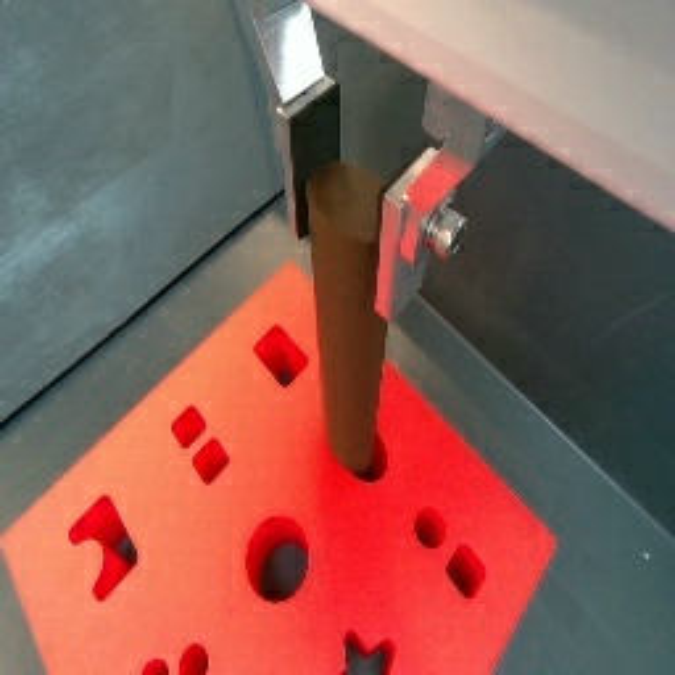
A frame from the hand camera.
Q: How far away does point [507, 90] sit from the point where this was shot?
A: 0.067 m.
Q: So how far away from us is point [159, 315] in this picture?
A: 0.362 m.
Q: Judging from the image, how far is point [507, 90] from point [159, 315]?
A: 0.346 m.
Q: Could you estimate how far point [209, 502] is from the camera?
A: 0.243 m.
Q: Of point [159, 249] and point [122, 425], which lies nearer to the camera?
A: Point [122, 425].
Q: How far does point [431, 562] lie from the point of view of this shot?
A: 0.226 m.
